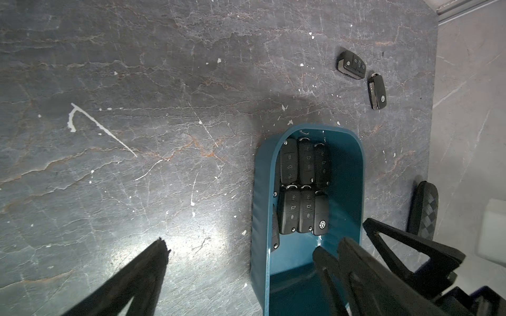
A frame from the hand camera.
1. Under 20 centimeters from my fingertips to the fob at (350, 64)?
no
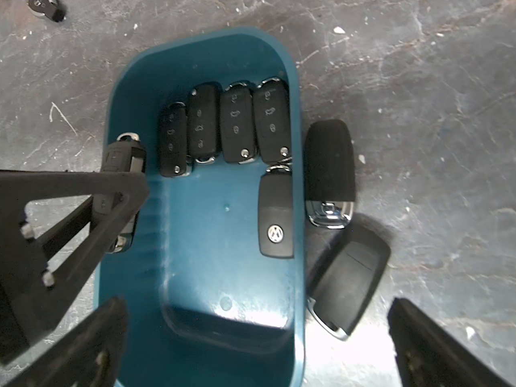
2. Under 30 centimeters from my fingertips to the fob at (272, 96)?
yes
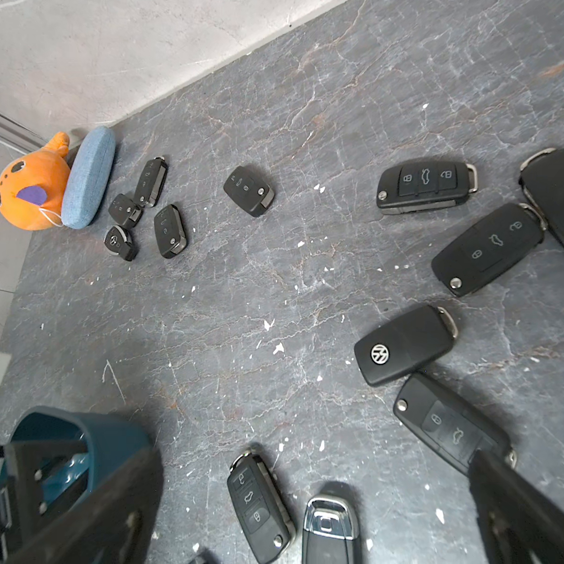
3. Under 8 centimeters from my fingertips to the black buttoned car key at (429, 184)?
no
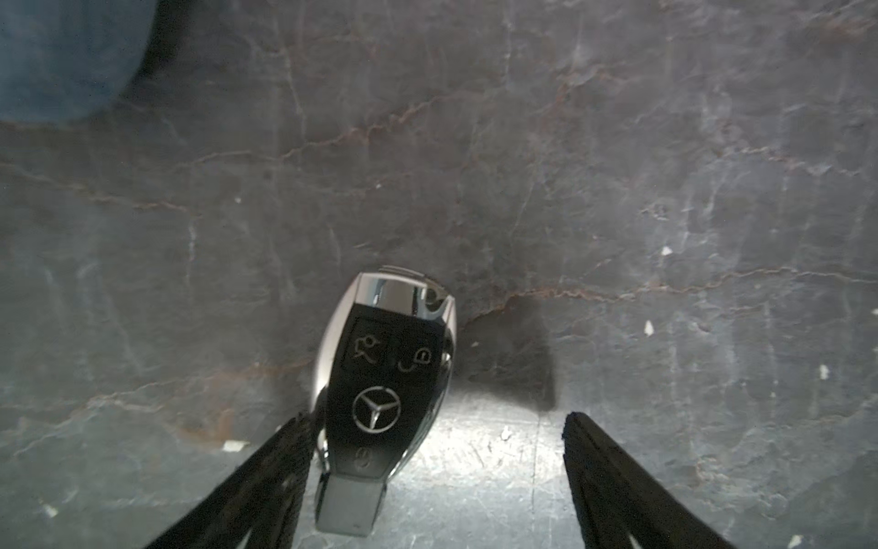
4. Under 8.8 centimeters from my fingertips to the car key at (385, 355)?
yes
